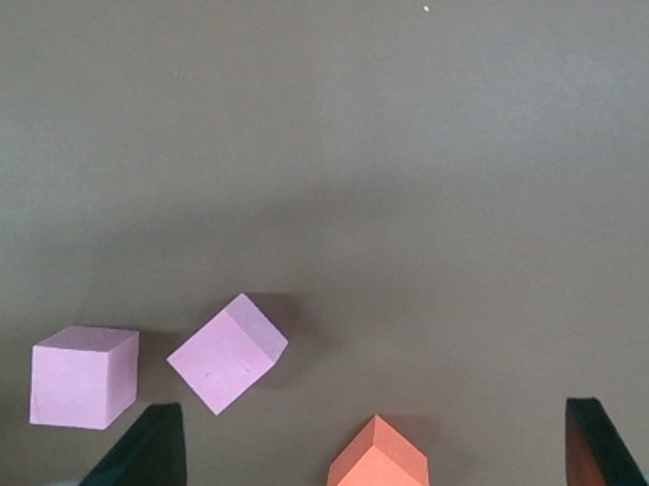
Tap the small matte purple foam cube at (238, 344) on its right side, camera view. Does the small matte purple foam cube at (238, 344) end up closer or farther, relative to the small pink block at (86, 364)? closer
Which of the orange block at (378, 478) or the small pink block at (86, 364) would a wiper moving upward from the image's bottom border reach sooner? the orange block
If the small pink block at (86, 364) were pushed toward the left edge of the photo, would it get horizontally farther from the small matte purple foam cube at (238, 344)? yes
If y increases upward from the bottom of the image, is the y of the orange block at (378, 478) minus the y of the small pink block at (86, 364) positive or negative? negative
